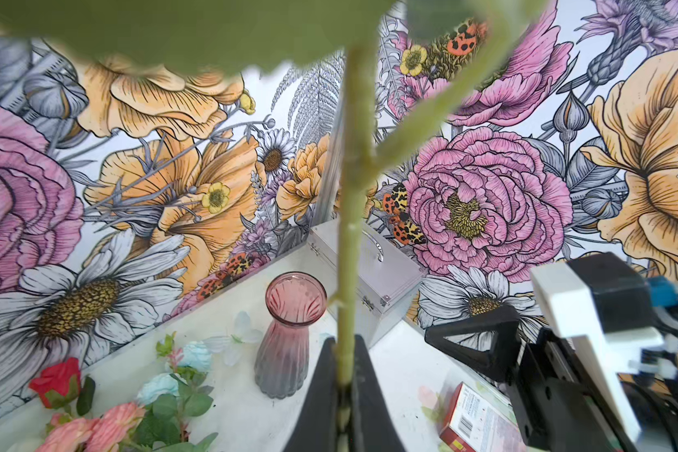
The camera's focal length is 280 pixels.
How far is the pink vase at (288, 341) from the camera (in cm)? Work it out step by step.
Physical span: about 22.7 cm
Edges: (280, 398), (300, 272)
Apparent span = sqrt((300 - 280)^2 + (398 - 272)^2) = 128 px
Depth = focal length * physical span / apparent span = 280 * 22.7 / 128 = 49.7 cm
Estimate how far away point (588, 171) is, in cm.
48.3
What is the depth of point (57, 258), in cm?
38.9
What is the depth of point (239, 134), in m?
0.536
